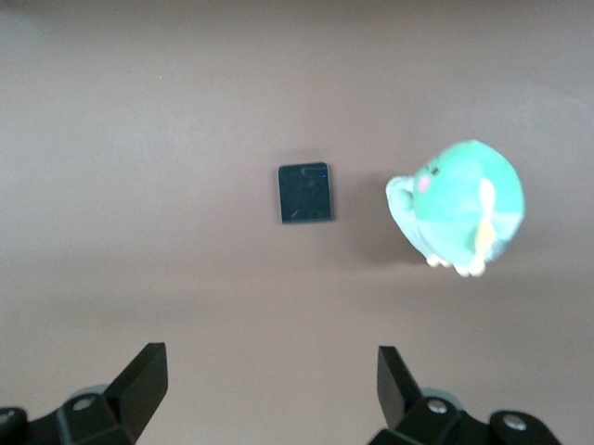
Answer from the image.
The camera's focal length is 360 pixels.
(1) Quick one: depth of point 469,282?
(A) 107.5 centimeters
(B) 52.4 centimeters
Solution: B
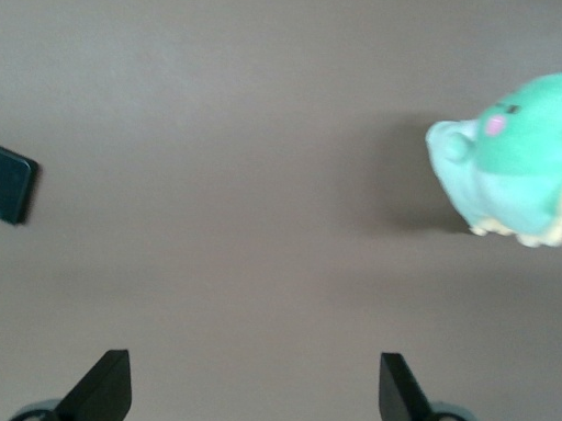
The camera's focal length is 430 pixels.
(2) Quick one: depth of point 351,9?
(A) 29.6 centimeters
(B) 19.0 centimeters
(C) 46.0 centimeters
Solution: C
